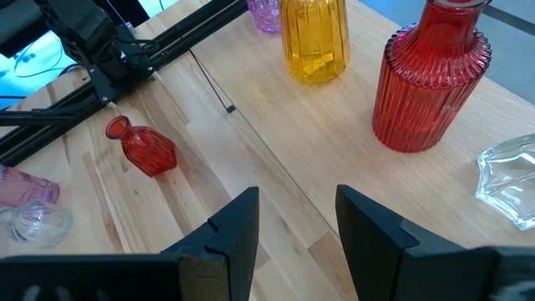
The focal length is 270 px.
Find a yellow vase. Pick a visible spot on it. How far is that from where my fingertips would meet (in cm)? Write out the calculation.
Where the fingertips would meet: at (299, 196), depth ≈ 10.9 cm
Yellow vase: at (313, 17), depth ≈ 22.1 cm
Ahead = object depth - fingertip depth = 22.1 - 10.9 = 11.2 cm
Right of the fingertips ≈ 2.2 cm
Down from the fingertips ≈ -12.7 cm
Distance = √(ahead² + right² + down²) = √(11.2² + 2.2² + (-12.7)²) = 17.1 cm
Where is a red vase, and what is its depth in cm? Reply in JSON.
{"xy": [437, 50], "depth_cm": 15.2}
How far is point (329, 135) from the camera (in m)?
0.25
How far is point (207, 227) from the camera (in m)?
0.07
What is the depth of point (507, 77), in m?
1.32
